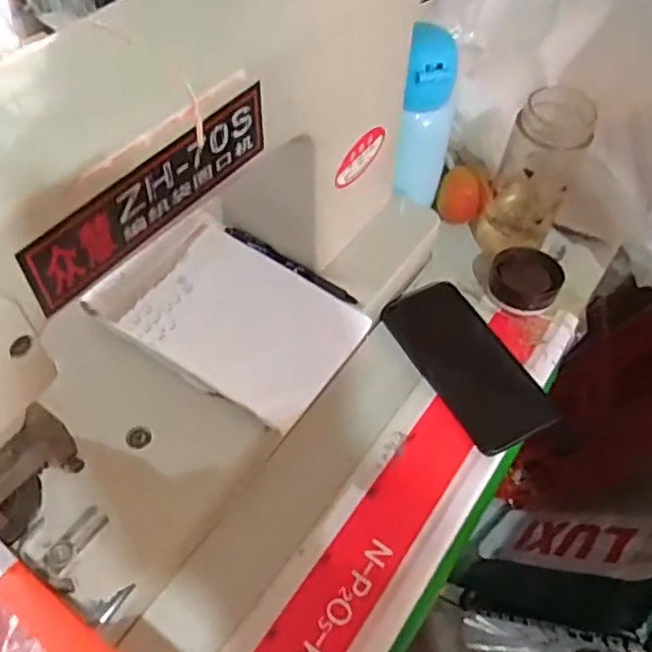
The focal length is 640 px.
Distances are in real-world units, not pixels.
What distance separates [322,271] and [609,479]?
0.73 meters

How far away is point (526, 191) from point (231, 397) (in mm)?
332

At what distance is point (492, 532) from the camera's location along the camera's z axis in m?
1.15

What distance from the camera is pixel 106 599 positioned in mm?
385

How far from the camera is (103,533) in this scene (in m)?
0.41

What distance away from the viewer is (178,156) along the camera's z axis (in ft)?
1.09

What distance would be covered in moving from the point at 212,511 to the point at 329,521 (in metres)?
0.09

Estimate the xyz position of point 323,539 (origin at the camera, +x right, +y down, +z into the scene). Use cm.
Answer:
(-0.2, 15.9, 46.5)

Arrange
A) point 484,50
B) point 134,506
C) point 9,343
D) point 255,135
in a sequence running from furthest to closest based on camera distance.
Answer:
point 484,50
point 134,506
point 255,135
point 9,343

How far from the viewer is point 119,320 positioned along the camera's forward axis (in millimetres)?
499

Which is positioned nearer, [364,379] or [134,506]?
[134,506]

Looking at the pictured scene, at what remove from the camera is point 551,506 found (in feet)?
3.73

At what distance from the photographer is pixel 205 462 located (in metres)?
0.44

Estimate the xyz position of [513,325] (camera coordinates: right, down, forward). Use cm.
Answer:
(17.2, 0.0, 58.8)

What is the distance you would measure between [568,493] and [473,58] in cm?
77.0

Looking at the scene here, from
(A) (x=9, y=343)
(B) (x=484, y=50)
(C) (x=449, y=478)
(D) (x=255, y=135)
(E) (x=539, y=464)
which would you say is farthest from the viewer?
(E) (x=539, y=464)

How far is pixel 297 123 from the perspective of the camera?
1.369 ft

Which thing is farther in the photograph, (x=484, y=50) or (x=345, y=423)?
(x=484, y=50)

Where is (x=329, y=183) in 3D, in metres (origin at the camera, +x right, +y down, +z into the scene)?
(0.002, -0.107, 0.488)

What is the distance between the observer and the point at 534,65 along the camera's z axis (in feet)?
2.17

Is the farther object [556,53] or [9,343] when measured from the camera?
[556,53]

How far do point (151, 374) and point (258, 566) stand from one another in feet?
0.54

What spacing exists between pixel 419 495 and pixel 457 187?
32.1 centimetres
